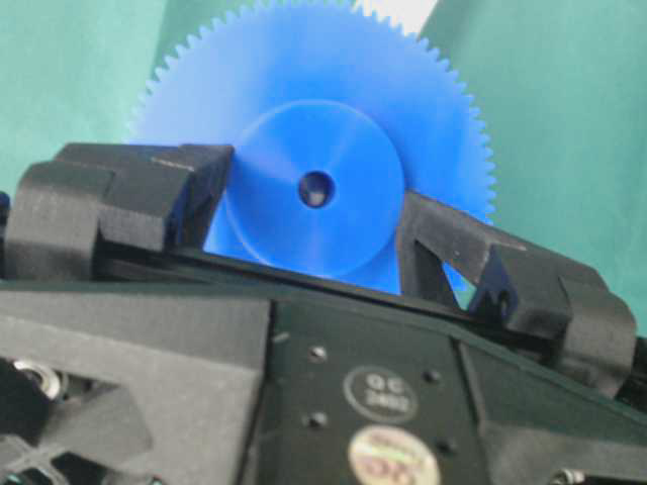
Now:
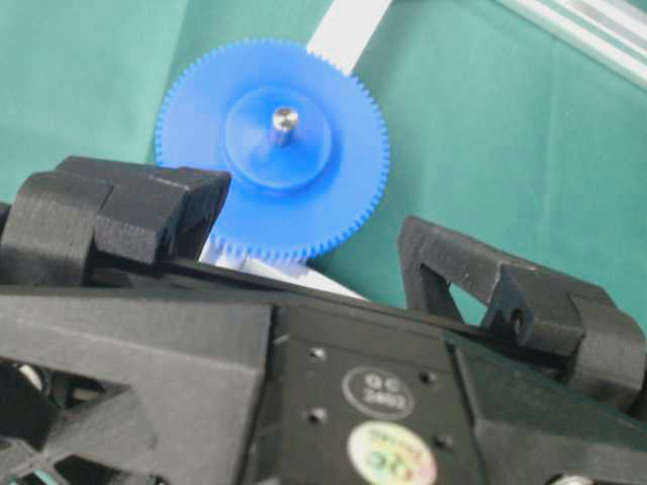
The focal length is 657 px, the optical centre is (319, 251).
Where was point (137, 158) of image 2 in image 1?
hidden
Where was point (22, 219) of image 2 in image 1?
moved
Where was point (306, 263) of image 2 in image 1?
hidden
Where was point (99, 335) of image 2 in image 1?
moved
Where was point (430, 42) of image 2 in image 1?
[498, 22]
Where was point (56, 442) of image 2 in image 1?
moved
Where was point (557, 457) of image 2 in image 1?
moved
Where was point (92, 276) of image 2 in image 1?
on the gripper
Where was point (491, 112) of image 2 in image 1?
[571, 123]
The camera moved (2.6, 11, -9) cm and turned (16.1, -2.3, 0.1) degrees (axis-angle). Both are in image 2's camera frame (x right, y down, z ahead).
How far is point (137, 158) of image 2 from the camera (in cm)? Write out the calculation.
Same point in image 1: hidden, so can't triangulate
Depth by eye ≈ 37.9 cm
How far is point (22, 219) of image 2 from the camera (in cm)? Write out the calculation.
Same point in image 1: it moved, so can't triangulate
Depth by eye ≈ 11.6 cm
